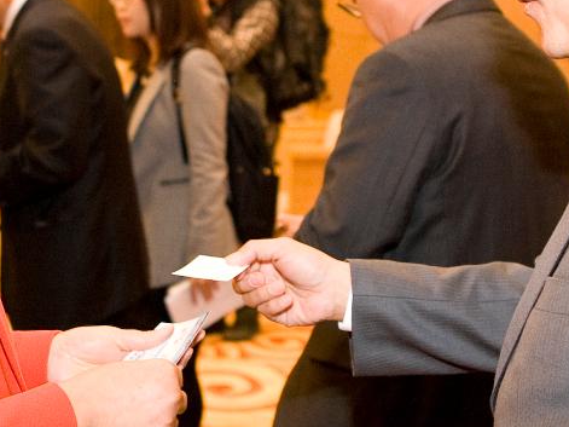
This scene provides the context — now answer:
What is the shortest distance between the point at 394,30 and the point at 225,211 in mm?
1289

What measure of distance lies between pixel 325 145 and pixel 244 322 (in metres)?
1.32

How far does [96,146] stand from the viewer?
2961mm

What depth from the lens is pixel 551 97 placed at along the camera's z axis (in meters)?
2.28

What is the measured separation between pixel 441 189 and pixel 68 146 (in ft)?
3.69

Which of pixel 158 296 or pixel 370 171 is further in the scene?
pixel 158 296

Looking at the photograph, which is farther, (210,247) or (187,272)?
(210,247)

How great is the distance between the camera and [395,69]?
82.7 inches

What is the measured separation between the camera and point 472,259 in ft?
7.07

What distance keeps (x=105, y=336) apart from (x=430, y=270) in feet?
1.64

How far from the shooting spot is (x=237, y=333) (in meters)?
5.42

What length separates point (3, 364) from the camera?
1273 millimetres

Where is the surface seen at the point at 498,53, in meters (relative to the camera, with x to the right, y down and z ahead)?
(0.41, -0.31, 2.18)

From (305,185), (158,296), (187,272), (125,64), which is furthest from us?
(125,64)

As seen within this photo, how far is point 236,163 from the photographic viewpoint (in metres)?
3.77

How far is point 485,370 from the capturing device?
1.67 m

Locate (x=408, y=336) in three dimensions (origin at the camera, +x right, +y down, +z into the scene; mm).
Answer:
(181, 179, 1670)

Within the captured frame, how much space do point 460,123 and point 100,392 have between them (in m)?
1.09

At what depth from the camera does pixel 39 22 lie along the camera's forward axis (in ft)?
9.48

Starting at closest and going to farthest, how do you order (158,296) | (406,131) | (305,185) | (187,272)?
(187,272) < (406,131) < (158,296) < (305,185)

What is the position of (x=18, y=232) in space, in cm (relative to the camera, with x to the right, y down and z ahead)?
(-71, 5, 300)

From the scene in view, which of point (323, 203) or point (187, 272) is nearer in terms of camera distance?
point (187, 272)

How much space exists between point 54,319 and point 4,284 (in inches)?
8.5
